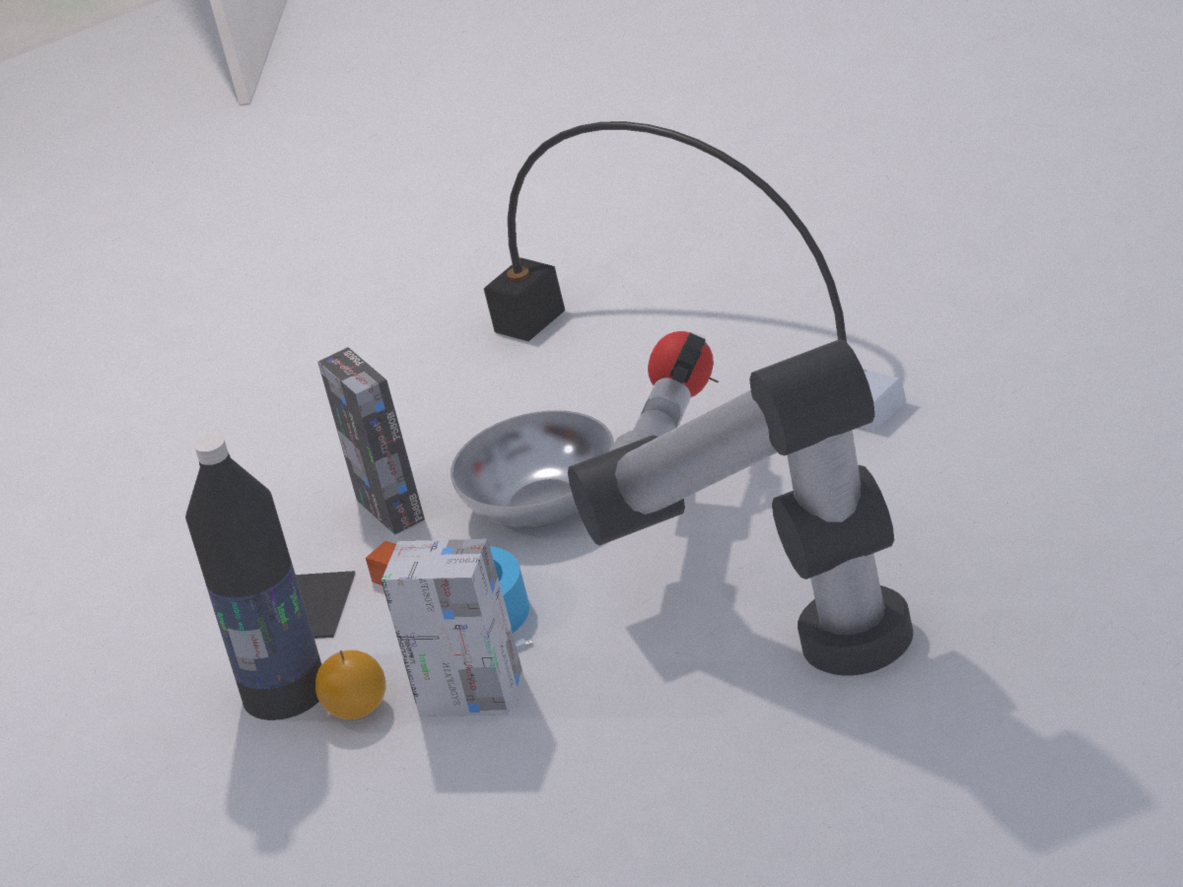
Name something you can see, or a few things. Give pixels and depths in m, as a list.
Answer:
- bottle (251, 585): 4.315 m

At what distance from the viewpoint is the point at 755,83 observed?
5.28 m

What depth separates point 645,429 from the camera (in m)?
4.46

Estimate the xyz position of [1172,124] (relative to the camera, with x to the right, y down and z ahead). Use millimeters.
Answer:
(662, -363, 5005)

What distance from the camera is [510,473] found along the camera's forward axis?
4.67 m

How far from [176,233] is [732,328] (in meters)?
0.79

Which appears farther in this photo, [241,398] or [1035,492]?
[241,398]

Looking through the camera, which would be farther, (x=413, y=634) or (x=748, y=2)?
(x=748, y=2)

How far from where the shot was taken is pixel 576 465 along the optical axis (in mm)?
4367

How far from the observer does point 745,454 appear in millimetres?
4196

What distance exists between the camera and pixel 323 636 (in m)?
4.51

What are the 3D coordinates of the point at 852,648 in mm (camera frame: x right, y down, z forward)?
(252, 198, 4257)

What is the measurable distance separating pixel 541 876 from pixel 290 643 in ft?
1.34

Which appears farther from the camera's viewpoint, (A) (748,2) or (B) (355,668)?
(A) (748,2)

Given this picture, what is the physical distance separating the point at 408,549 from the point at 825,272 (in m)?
0.62

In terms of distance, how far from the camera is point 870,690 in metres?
4.25

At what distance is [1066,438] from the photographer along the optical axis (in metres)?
4.54

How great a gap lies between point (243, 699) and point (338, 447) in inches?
18.24
